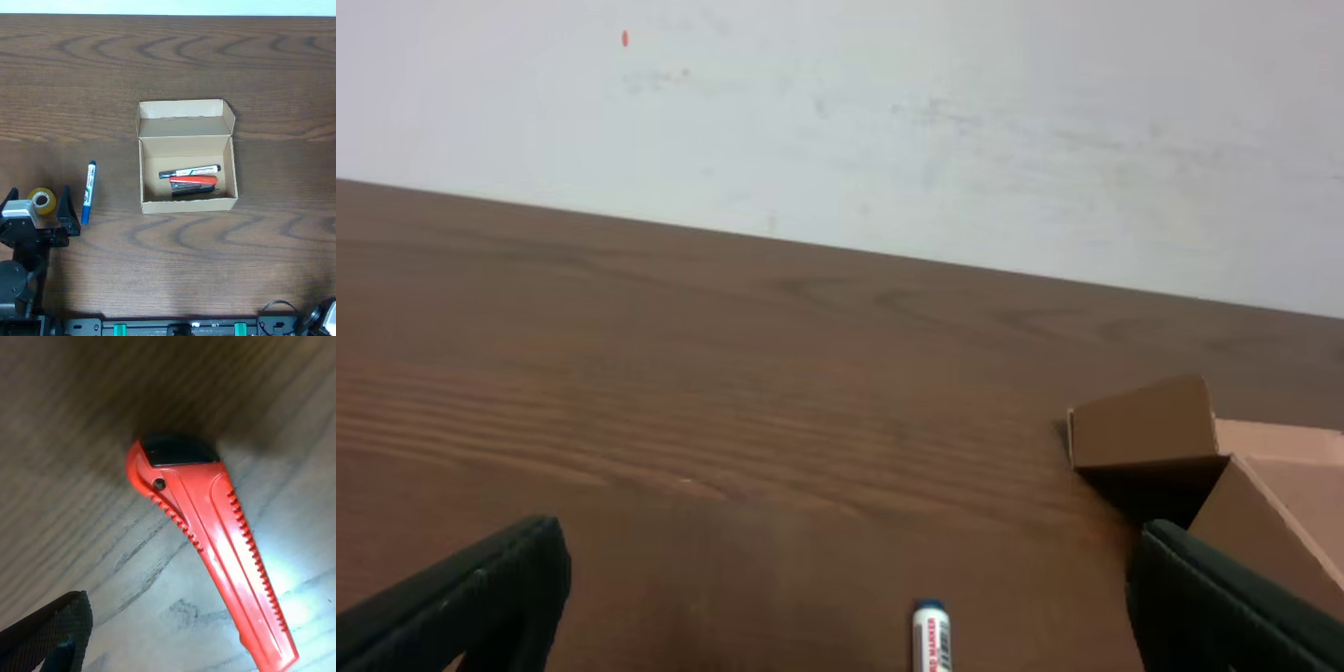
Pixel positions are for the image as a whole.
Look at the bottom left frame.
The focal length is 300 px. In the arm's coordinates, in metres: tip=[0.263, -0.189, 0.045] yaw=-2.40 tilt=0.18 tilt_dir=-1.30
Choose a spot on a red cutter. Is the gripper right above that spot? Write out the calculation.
Red cutter: at (211, 538)
Spot straight below the gripper: (205, 555)
Offset right in the picture ≈ 0.003 m
Offset up in the picture ≈ 0.009 m
Picture right, in the arm's axes = (cos(yaw), sin(yaw)) = (cos(-2.40), sin(-2.40)) = (-0.737, -0.675)
Picture up, in the arm's axes = (-sin(yaw), cos(yaw)) = (0.675, -0.737)
Move = offset right · picture right + offset up · picture up = 0.003 · (-0.737, -0.675) + 0.009 · (0.675, -0.737) = (0.004, -0.009) m
Goal = tip + move = (0.263, -0.189) + (0.004, -0.009) = (0.267, -0.198) m
Distance to move = √(0.004² + (-0.009)²) = 0.010 m
Lined up (within 0.02 m)? 0.010 < 0.02, so yes
